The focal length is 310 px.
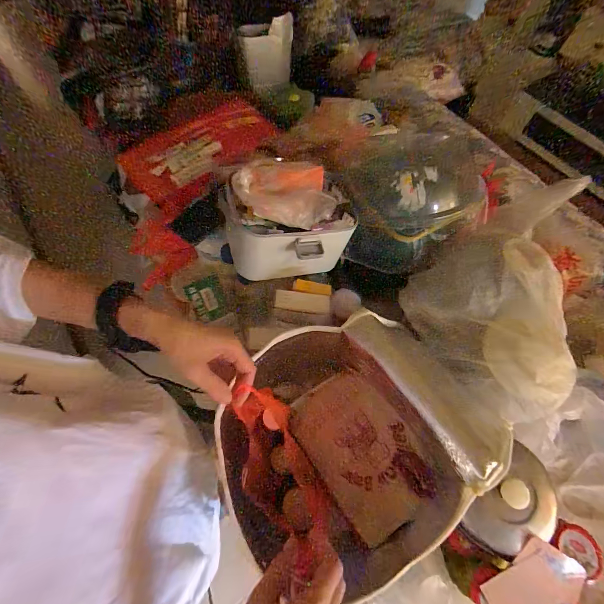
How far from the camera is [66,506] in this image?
0.720 ft

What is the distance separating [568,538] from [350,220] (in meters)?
0.578

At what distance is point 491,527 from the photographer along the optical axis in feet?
1.467

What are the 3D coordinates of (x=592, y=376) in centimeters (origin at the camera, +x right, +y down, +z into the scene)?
(57.8, 14.8, 61.9)

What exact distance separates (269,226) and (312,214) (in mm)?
71

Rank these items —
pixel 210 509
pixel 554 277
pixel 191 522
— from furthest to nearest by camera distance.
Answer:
1. pixel 554 277
2. pixel 210 509
3. pixel 191 522

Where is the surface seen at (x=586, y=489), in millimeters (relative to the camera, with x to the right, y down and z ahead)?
(513, 338, 561)

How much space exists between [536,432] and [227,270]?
0.616 metres

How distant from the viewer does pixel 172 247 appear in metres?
0.555

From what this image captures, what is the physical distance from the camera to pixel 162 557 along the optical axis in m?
0.333

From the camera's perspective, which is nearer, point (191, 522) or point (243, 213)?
point (191, 522)

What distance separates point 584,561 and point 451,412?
0.273m

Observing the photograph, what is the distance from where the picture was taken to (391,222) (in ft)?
1.827

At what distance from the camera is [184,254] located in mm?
562

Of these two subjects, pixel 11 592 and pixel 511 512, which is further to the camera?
pixel 511 512

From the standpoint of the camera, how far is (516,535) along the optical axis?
43.7 cm

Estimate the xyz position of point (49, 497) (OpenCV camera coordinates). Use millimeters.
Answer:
(-170, 131, 209)

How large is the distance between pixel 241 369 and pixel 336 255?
11.98 inches

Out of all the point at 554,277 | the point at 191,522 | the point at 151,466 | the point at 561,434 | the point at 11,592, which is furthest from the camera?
the point at 561,434

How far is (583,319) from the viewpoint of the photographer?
0.663 metres

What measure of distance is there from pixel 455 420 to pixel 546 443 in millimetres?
228

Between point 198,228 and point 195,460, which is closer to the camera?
point 195,460

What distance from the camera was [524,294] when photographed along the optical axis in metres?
0.493
